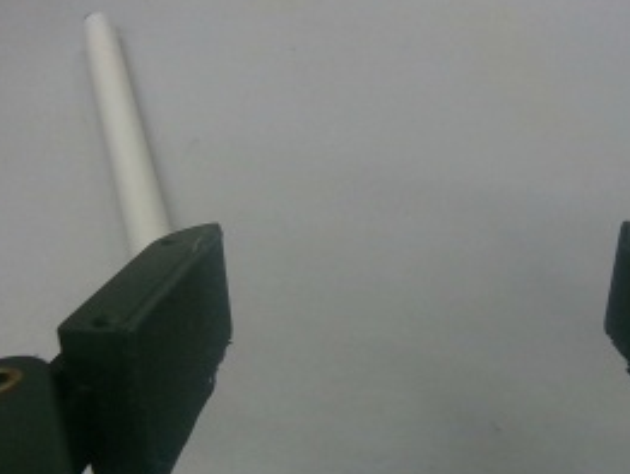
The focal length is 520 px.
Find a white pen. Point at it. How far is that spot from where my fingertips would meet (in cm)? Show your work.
Where the fingertips would meet: at (422, 287), depth: about 11.2 cm
White pen: at (126, 138), depth: about 18.6 cm
Ahead = object depth - fingertip depth = 18.6 - 11.2 = 7.4 cm
Right of the fingertips: about -10.0 cm
Down from the fingertips: about -4.9 cm
Distance = sqrt(ahead^2 + right^2 + down^2) = sqrt(7.4^2 + (-10.0)^2 + (-4.9)^2) = 13.4 cm
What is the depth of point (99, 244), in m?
0.164
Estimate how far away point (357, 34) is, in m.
0.221
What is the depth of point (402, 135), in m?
0.190
